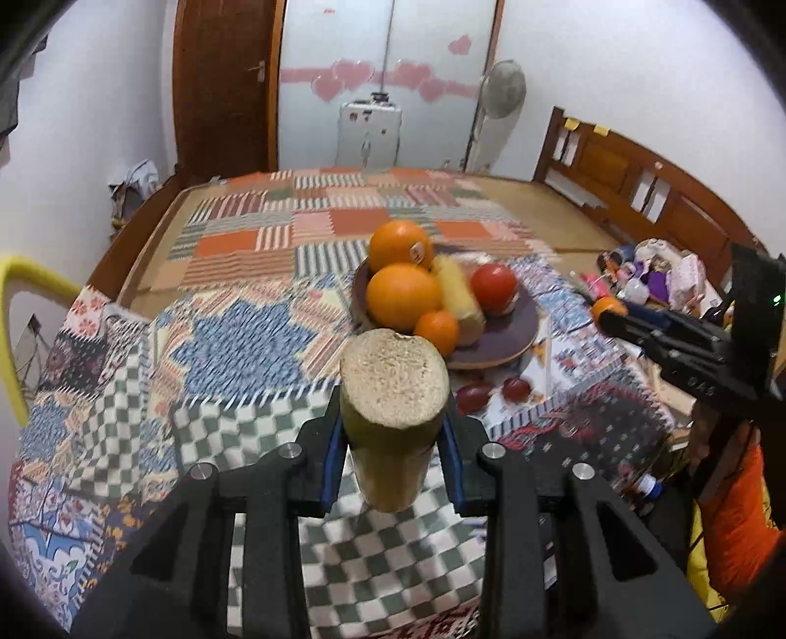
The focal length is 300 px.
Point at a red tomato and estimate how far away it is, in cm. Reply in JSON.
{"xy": [495, 285], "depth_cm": 27.2}
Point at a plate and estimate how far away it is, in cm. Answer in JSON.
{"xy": [509, 335], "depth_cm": 28.1}
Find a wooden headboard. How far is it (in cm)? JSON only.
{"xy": [629, 176], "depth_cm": 98.3}
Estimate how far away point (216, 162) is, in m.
2.058
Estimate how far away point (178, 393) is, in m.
0.198
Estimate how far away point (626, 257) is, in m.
0.889
